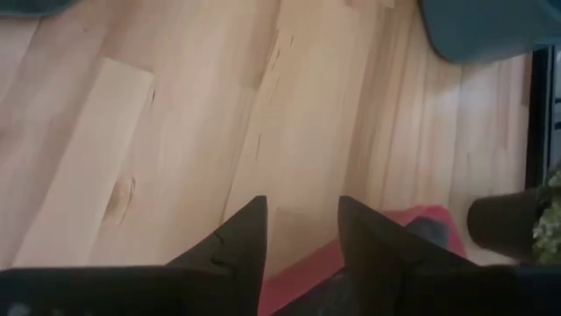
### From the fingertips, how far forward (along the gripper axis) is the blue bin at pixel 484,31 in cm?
about 24.7 cm

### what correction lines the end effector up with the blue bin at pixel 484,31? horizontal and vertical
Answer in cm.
right 21.7 cm, up 7.9 cm

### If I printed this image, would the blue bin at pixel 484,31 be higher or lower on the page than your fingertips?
higher

